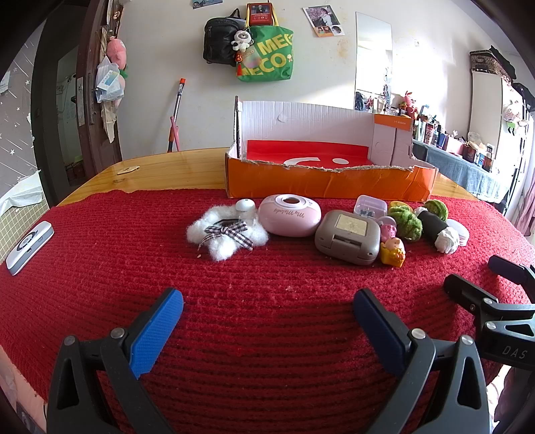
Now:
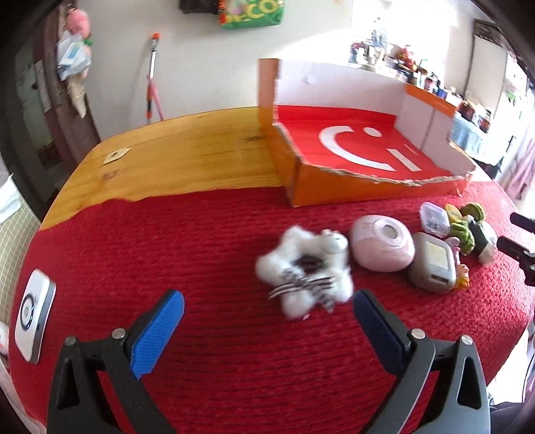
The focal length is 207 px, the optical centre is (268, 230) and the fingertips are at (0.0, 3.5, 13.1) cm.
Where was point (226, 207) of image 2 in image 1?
[182, 197]
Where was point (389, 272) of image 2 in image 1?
[294, 237]
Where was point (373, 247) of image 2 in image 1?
[269, 209]
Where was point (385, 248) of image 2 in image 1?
[277, 208]
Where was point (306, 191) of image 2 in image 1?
[236, 182]
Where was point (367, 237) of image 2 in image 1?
[266, 202]
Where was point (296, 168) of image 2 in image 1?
[226, 162]
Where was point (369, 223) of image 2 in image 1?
[275, 196]
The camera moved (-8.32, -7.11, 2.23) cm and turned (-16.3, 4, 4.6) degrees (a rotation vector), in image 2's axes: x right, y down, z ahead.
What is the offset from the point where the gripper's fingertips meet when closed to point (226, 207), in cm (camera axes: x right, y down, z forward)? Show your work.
Match in image 1: (182, 197)
Lens distortion: too large to triangulate
Depth by eye ≈ 17.5 cm
Right of the camera = (x - centre x) * depth / focal length = (226 - 268) * 17.5 / 207 = -3.6 cm
Down from the camera = (y - centre y) * depth / focal length = (207 - 230) * 17.5 / 207 = -1.9 cm
From the fingertips = (right, down, depth) - fingertips = (-3.6, -1.9, 17.5) - (0.0, 3.5, 13.1) = (-3.6, -5.4, 4.4) cm
Between the fingers? no
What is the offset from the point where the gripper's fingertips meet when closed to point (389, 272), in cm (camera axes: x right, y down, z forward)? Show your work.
Match in image 1: (294, 237)
Lens distortion: too large to triangulate
Depth by eye ≈ 13.4 cm
Right of the camera ≈ 9.1 cm
Down from the camera ≈ 3.2 cm
From the fingertips = (right, down, depth) - fingertips = (9.1, 3.2, 13.4) - (0.0, 3.5, 13.1) = (9.1, -0.3, 0.3) cm
Between the fingers? no
